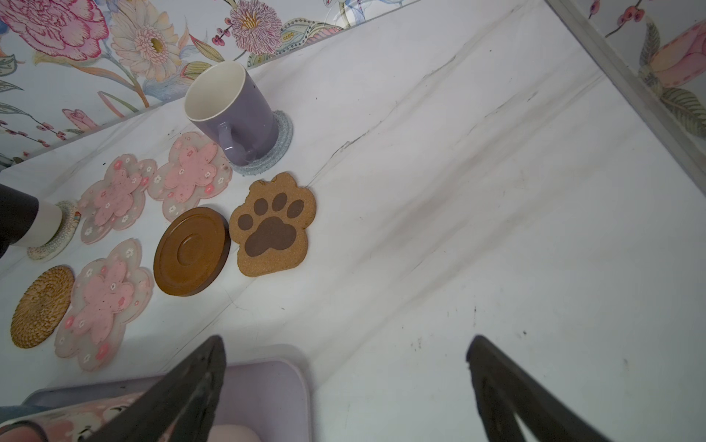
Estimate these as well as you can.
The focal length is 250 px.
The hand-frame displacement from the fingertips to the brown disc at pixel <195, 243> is 0.19 meters left, 0.10 meters down and 0.21 meters forward.
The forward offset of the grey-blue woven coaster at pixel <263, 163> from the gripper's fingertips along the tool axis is 0.27 meters.
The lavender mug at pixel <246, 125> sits 0.27 meters from the gripper's fingertips.
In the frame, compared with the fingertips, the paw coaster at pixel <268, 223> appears higher.
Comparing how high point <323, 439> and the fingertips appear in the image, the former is lower.
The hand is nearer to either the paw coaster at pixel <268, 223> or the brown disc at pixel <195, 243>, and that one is the paw coaster.
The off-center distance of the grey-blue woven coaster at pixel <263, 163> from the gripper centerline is 0.11 meters left.
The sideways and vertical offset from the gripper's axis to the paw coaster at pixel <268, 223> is 0.09 meters left and 0.06 meters down.
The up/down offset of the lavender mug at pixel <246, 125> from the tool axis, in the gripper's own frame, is 0.04 meters up.
